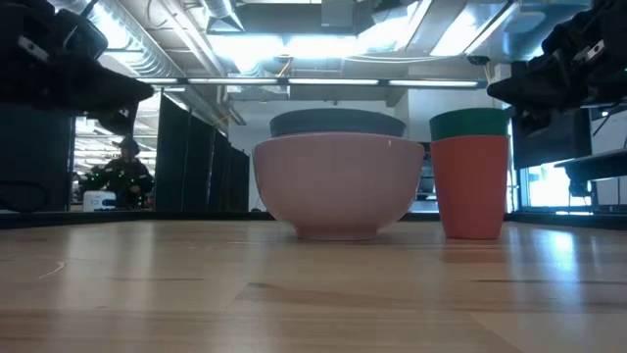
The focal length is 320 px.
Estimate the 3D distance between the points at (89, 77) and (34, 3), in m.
0.128
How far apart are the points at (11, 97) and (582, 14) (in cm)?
66.5
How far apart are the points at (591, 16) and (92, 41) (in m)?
0.586
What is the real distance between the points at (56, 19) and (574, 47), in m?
0.607
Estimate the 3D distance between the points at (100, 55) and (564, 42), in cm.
58.8
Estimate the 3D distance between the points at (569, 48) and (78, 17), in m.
0.583
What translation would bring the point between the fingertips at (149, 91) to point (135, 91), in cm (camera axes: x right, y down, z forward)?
-1.1, 0.2, -0.7
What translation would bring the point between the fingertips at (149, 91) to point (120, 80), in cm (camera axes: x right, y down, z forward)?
-2.8, -0.9, -0.9
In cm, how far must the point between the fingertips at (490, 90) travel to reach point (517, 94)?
3.1
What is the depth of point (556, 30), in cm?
40.3
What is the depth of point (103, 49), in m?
0.402
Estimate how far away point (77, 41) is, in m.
0.370
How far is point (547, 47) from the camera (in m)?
0.427
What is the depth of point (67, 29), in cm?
35.6
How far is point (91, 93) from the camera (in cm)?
34.2
